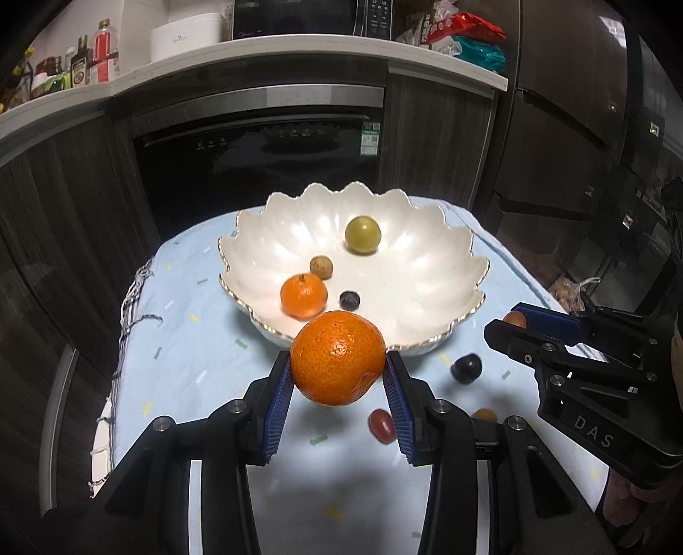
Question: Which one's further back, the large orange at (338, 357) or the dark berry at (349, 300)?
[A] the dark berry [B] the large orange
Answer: [A]

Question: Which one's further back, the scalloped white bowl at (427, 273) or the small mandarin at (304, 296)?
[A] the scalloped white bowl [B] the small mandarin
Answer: [A]

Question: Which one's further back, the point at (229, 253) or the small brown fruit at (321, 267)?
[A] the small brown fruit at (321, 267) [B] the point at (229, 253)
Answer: [A]

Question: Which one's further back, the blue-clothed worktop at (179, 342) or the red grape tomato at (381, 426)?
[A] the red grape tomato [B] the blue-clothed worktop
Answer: [B]

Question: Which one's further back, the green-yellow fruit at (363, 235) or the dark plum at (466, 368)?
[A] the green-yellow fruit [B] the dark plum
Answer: [A]

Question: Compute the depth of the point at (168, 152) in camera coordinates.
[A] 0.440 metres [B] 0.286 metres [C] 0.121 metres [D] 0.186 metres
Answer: [A]

